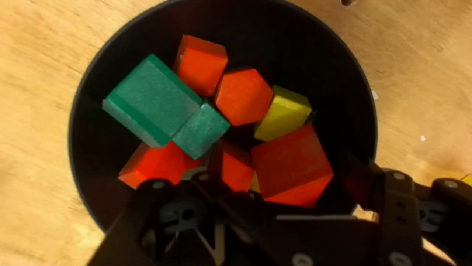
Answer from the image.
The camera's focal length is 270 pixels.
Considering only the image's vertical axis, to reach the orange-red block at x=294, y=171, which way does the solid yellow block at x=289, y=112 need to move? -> down
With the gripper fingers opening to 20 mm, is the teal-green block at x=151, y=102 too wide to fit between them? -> Yes
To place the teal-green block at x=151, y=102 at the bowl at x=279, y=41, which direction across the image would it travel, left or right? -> right
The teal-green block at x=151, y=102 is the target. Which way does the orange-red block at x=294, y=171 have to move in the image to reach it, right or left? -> left
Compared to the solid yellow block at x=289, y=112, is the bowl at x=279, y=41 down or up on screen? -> up
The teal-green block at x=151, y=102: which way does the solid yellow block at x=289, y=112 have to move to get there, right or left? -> left
